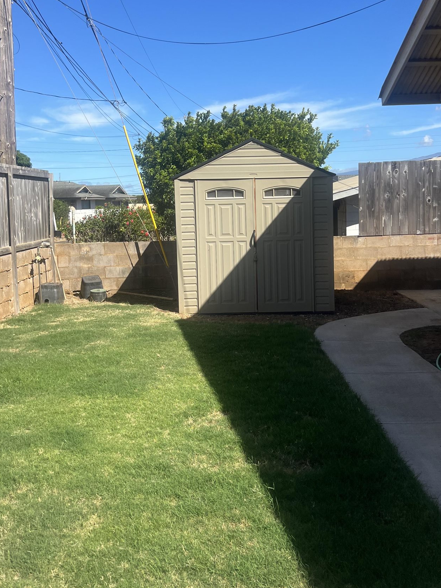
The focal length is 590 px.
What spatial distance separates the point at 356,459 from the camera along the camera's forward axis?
4058mm

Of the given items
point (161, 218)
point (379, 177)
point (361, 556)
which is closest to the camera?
point (361, 556)

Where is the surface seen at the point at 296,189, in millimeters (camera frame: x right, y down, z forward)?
(1216, -1662, 9346)

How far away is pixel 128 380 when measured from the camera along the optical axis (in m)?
5.97

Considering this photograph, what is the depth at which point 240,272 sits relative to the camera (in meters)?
9.62

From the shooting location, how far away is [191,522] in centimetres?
337

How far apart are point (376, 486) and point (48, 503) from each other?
1.96 meters

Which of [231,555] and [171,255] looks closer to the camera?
[231,555]

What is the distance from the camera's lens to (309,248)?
9470 mm

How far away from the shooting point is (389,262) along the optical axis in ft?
37.4

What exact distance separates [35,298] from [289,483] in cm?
804

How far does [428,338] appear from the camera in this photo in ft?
24.7

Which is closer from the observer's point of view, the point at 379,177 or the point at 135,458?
the point at 135,458

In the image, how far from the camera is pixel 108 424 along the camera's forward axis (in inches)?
190

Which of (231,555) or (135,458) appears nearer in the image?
(231,555)

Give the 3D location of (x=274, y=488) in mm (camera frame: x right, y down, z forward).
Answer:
(330, 1173, 3694)

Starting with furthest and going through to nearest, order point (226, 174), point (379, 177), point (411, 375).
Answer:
point (379, 177) > point (226, 174) > point (411, 375)

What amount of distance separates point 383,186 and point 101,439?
8.47 m

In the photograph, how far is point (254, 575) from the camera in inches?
114

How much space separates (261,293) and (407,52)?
4.27 meters

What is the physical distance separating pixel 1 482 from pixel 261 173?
6.56 metres

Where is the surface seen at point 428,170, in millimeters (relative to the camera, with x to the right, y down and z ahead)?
(3993, -2369, 11173)

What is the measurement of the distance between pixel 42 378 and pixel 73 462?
2.09 m
